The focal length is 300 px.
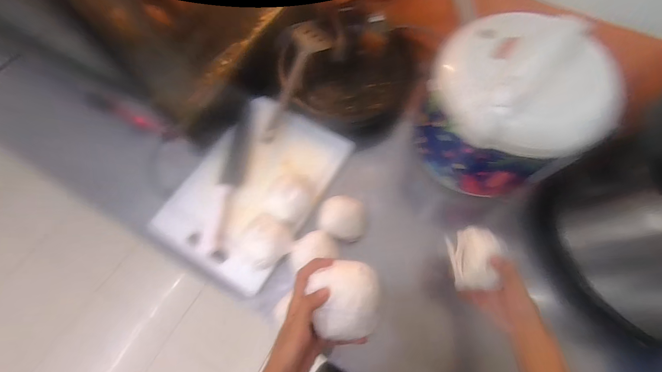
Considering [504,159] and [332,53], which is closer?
[504,159]

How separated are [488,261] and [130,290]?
1.531 meters

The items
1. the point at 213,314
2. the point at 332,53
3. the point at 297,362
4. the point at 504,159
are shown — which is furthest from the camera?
the point at 213,314

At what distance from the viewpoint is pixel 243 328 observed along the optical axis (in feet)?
4.253

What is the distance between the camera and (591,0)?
489mm

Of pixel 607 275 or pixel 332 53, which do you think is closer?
pixel 607 275

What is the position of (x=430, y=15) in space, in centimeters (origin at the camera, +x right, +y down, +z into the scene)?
(18.9, -32.2, 55.6)

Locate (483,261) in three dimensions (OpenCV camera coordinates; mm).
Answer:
(201, 99, 390)

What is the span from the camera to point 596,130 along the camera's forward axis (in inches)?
15.85

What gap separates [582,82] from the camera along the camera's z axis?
0.390 meters

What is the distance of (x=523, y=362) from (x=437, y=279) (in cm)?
21.7

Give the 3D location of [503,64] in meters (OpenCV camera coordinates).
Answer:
(0.238, -0.168, 0.404)

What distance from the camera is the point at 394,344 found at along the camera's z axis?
0.521 m

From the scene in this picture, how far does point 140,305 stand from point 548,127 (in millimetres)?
1642

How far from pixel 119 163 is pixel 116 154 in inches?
1.40

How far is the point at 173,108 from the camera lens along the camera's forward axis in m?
0.481

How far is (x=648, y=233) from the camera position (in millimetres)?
373

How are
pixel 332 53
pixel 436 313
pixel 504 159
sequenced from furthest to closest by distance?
pixel 332 53 → pixel 436 313 → pixel 504 159

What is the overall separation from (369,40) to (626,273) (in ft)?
1.920

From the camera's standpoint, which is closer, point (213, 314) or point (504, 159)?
point (504, 159)

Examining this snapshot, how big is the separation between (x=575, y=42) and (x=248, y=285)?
0.622 metres

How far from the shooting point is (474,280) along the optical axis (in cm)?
39.6

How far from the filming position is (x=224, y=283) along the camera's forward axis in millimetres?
516
